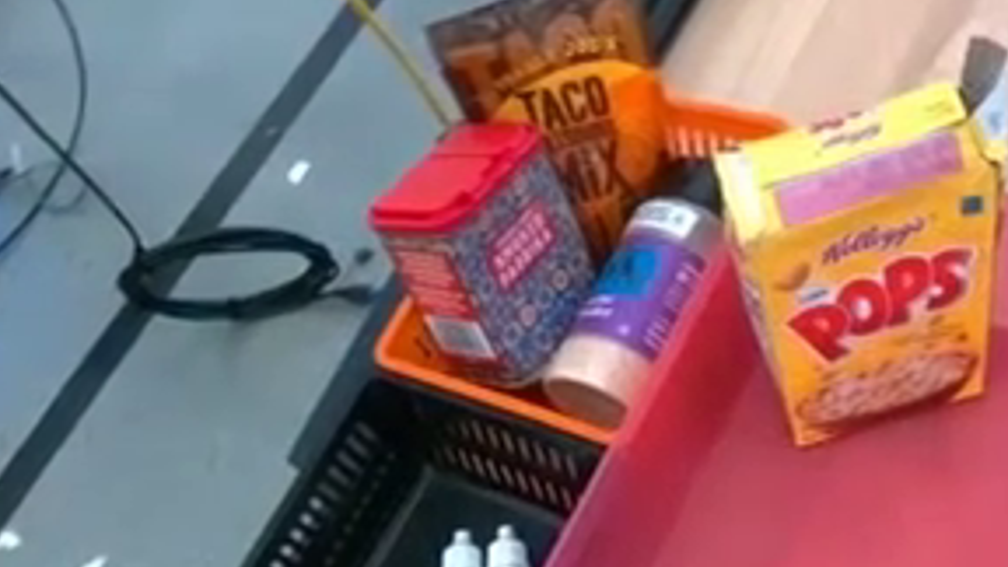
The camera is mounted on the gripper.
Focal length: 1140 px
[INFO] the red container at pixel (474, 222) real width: 2.8 in
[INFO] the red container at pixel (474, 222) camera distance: 15.9 in
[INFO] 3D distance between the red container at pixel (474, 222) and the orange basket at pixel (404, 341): 2.4 in
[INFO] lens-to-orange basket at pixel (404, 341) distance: 17.3 in
